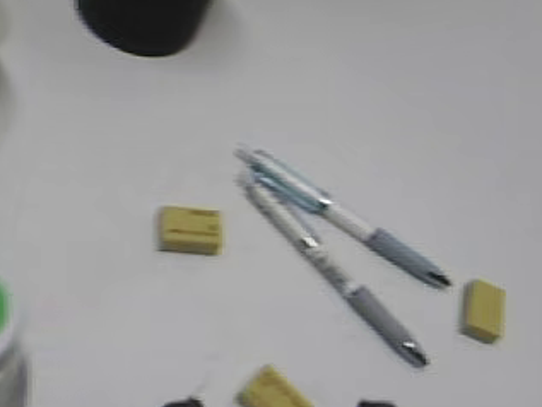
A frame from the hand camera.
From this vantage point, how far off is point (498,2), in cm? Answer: 67 cm.
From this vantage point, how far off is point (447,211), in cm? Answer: 52 cm.
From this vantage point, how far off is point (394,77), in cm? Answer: 58 cm.
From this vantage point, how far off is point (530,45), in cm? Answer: 66 cm.
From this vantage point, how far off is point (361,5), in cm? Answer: 61 cm.
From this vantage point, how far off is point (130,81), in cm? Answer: 49 cm.
